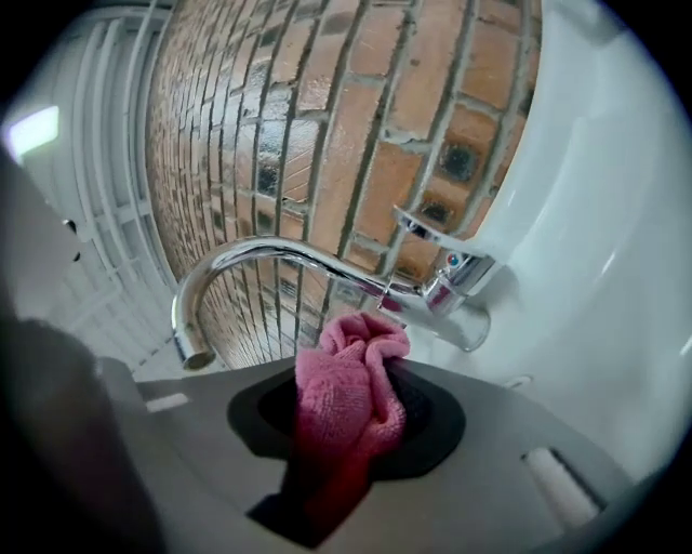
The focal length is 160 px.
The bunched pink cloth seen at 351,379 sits 74 mm from the camera.
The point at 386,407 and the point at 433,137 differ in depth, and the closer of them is the point at 386,407.
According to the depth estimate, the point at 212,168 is 257 mm from the camera.
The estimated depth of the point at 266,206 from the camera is 255 mm.
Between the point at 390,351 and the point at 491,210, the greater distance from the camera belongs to the point at 491,210.
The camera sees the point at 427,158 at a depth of 143 mm.
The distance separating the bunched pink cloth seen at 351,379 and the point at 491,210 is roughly 206 mm.
